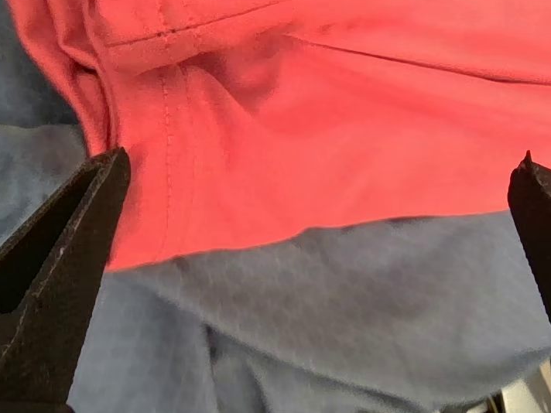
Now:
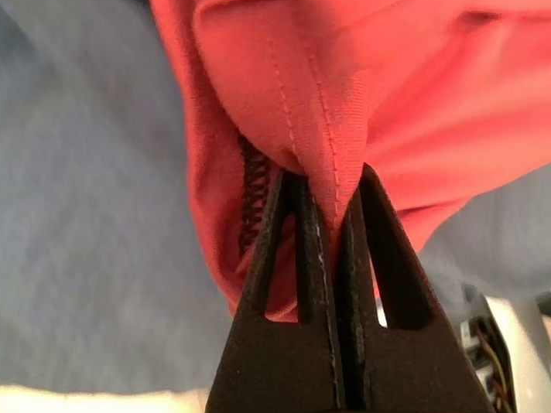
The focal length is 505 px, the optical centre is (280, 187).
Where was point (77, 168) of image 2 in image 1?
hidden
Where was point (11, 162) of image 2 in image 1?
out of view
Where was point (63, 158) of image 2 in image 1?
hidden
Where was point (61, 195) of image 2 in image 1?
hidden
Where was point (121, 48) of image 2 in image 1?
hidden
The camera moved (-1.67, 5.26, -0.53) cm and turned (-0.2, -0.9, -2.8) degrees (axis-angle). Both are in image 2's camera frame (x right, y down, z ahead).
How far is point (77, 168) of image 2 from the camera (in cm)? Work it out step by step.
Same point in image 1: hidden, so can't triangulate
Depth by eye ~ 17.6 cm
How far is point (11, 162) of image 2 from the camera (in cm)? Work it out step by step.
Same point in image 1: out of view, so can't triangulate
Depth by eye ~ 17.2 cm
